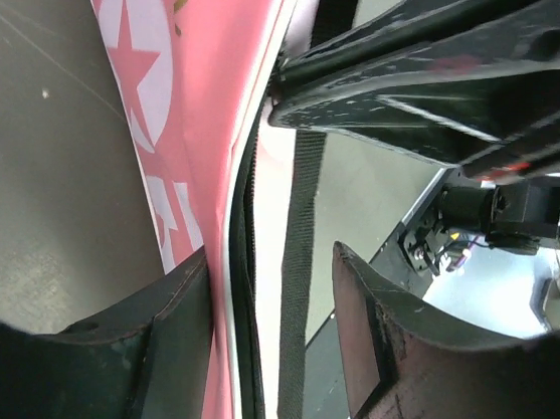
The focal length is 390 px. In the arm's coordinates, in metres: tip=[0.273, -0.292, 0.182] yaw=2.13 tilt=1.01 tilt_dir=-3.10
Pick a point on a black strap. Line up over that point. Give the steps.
Black strap: at (293, 298)
Where the gripper would land: (134, 223)
Gap right in the image ≈ 0.062 m
Gap up in the image ≈ -0.042 m
Image right, in the arm's axes = (cos(yaw), sin(yaw)) = (cos(2.13), sin(2.13)) = (-0.531, 0.848)
Image up, in the arm's axes = (-sin(yaw), cos(yaw)) = (-0.848, -0.531)
Move = gap right * image right + gap up * image up = 0.062 * (-0.531, 0.848) + (-0.042) * (-0.848, -0.531) = (0.003, 0.075) m
Target = tip + move = (0.273, -0.292) + (0.003, 0.075) = (0.276, -0.217) m
Distance to move = sqrt(0.003^2 + 0.075^2) = 0.075 m
Lined up before moving (within 0.02 m)? 0.075 >= 0.02, so no
